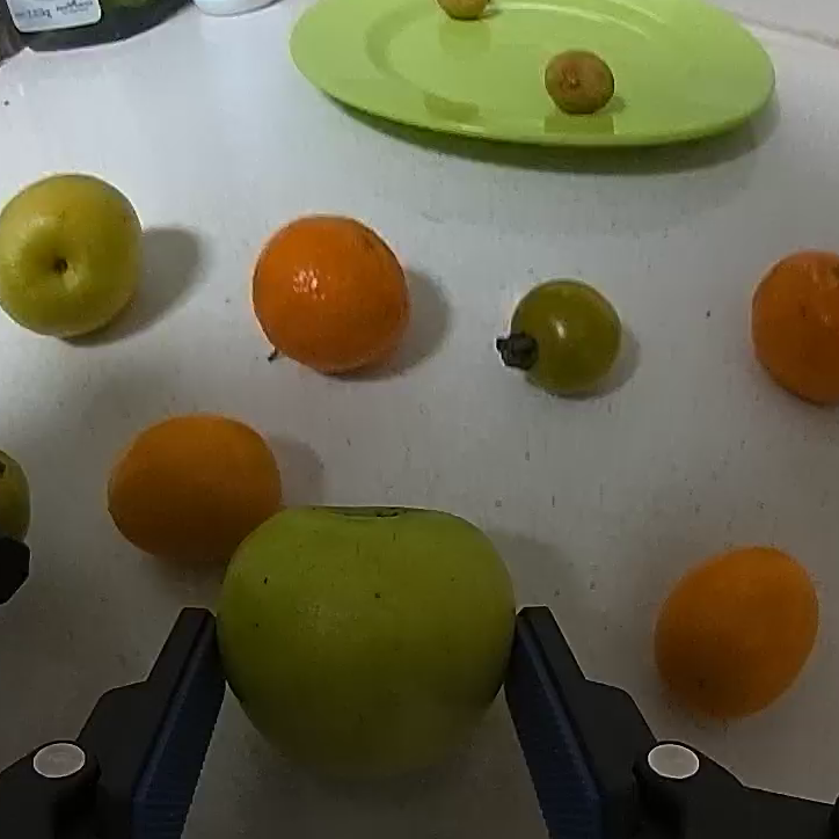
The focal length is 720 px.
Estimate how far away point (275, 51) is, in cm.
32.5
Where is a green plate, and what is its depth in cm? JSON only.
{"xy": [376, 44], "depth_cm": 29.6}
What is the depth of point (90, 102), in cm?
31.7
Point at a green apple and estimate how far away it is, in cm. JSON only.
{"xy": [363, 625], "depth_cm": 9.8}
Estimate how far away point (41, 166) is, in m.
0.284
